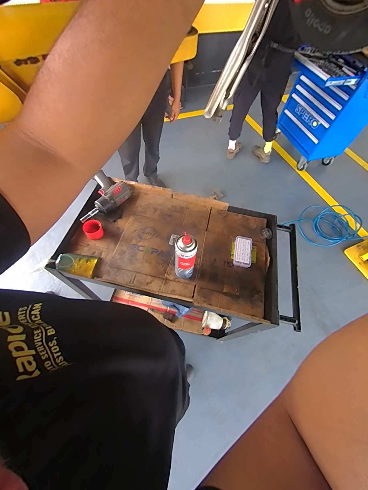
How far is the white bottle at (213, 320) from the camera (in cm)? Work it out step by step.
Opposite edges: (202, 318), (223, 323)
Physical size ≈ 13.9 cm
Size in pixels = √((223 − 202)² + (323 − 318)²) = 22 px
Focal length ≈ 200 px
Distance = focal length × physical size / size in pixels = 200 × 13.9 / 22 = 126.4 cm
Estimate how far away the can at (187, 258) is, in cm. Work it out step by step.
Opposite edges: (188, 234), (180, 278)
Physical size ≈ 14.6 cm
Size in pixels = √((188 − 180)² + (278 − 234)²) = 45 px
Distance = focal length × physical size / size in pixels = 200 × 14.6 / 45 = 64.9 cm
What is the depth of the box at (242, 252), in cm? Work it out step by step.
Opposite edges: (244, 237), (241, 267)
Physical size ≈ 12.1 cm
Size in pixels = √((244 − 241)² + (267 − 237)²) = 30 px
Distance = focal length × physical size / size in pixels = 200 × 12.1 / 30 = 80.7 cm
